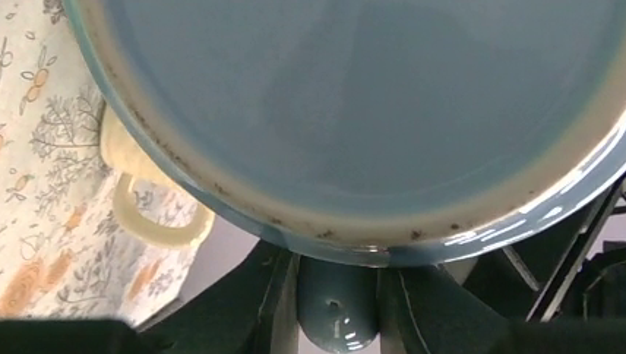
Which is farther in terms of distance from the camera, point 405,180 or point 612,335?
point 405,180

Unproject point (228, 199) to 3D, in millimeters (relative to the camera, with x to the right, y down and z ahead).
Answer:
(-14, 4, 110)

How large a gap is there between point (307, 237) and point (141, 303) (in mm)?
607

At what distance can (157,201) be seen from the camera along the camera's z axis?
56.3 centimetres

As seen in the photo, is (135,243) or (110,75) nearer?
(110,75)

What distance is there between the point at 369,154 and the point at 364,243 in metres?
0.015

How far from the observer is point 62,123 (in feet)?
1.082

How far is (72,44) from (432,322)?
266mm

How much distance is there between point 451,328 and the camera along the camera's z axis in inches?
3.30

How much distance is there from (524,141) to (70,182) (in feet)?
1.056

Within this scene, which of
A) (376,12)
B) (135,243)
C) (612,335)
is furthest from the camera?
(135,243)

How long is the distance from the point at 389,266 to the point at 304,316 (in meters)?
0.021

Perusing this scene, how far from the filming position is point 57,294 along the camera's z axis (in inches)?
16.96

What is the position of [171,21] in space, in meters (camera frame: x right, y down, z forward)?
(-0.024, -0.027, 0.109)

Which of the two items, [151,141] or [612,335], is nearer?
[612,335]

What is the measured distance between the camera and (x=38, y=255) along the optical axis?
1.232ft

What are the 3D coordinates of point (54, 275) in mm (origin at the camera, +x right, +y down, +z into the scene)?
(-163, 62, 413)

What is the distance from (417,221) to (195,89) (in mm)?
44

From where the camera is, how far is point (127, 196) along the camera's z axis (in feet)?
1.367

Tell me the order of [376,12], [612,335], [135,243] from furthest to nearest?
[135,243] → [376,12] → [612,335]

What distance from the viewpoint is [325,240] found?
0.110m

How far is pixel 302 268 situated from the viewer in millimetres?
123

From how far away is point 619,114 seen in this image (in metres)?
0.096
